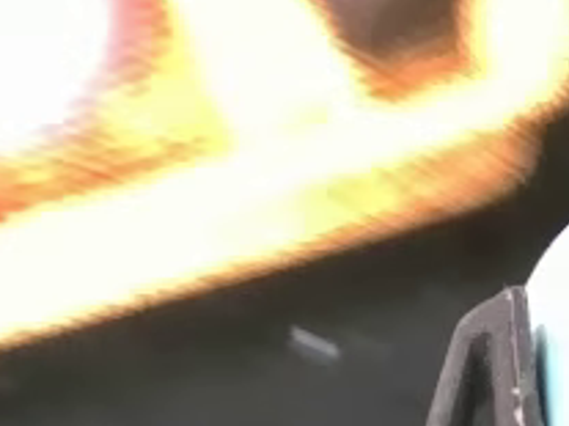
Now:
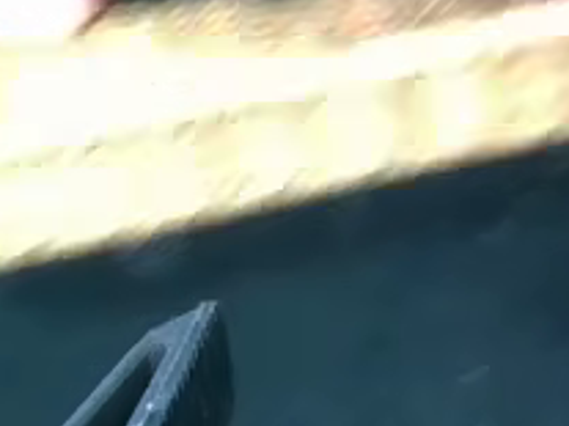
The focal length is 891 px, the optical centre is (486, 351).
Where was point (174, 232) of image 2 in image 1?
out of view
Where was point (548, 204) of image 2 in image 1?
out of view
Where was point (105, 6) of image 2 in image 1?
out of view
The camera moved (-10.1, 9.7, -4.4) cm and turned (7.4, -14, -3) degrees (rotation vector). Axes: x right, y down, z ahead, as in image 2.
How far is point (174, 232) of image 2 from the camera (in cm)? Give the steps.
Same point in image 1: out of view, so can't triangulate
Depth ≈ 31.2 cm
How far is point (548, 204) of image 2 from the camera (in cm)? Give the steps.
Same point in image 1: out of view, so can't triangulate
Depth ≈ 31.0 cm
